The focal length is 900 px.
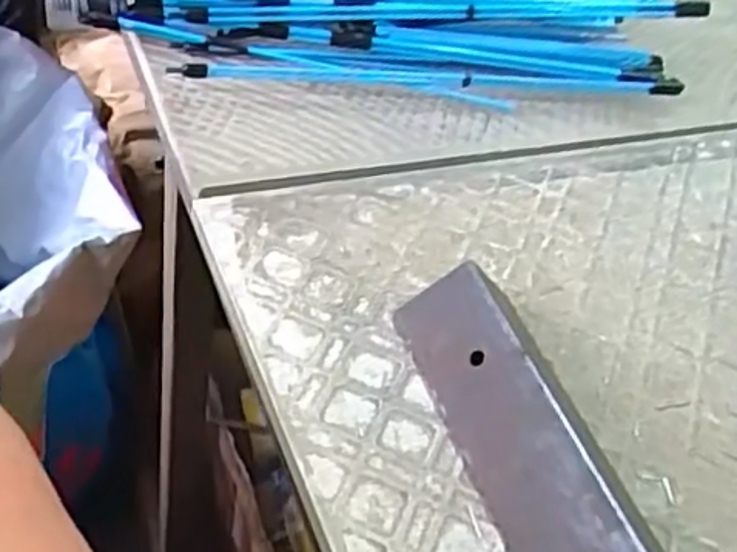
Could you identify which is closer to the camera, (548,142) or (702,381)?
(702,381)

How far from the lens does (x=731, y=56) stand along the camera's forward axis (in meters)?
0.539

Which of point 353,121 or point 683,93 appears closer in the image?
point 353,121

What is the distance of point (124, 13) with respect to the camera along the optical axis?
429mm

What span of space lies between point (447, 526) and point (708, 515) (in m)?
0.090

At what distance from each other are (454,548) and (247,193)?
0.174 m

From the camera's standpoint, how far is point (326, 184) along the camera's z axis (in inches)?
15.50

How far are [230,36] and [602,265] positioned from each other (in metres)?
0.208

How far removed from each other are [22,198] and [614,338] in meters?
0.760

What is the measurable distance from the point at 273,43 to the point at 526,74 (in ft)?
0.431

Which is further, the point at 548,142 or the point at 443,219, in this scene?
the point at 548,142

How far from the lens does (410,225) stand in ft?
1.267

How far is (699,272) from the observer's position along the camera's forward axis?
39.7 centimetres

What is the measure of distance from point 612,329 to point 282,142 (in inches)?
6.48

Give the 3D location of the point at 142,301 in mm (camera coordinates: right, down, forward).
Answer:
(-311, 35, 1218)

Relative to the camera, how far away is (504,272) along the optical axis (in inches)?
14.69

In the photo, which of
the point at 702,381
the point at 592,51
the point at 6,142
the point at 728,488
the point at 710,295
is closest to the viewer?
the point at 728,488

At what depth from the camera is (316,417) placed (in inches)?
12.06

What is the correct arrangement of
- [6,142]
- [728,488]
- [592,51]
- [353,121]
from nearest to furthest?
[728,488] → [353,121] → [592,51] → [6,142]

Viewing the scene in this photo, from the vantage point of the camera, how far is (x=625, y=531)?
267mm

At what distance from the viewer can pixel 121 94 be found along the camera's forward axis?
139.7cm

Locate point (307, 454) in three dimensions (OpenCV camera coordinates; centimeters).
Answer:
(-2.0, 5.9, 29.5)

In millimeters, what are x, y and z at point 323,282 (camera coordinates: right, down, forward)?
(-18, 3, 352)
